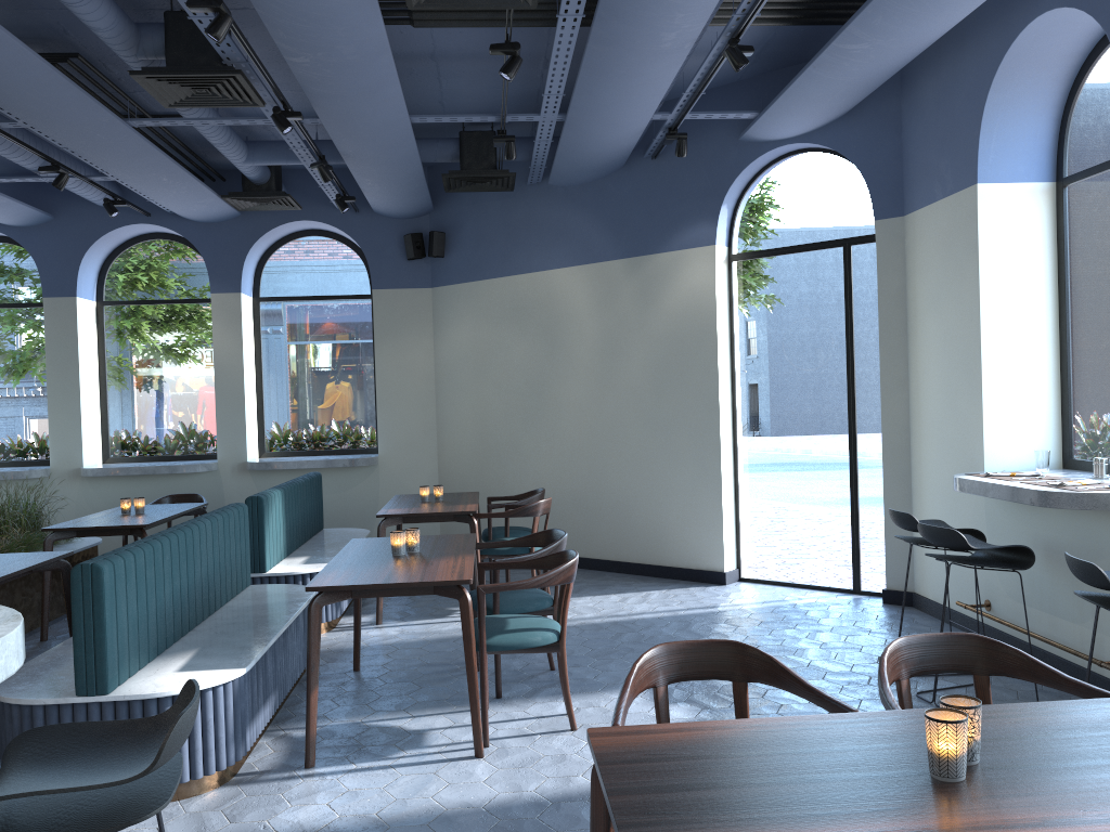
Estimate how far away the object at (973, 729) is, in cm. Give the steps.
Endpoints: (969, 695), (969, 765)
Physical span ~ 13.9 cm
Span in the image = 765 - 695 = 70 px
Focal length ~ 960 px
Depth = focal length * physical span / span in the image = 960 * 13.9 / 70 = 190.6 cm
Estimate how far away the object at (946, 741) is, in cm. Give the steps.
Endpoints: (945, 709), (945, 782)
Physical span ~ 14.1 cm
Span in the image = 782 - 709 = 73 px
Depth = focal length * physical span / span in the image = 960 * 14.1 / 73 = 185.4 cm
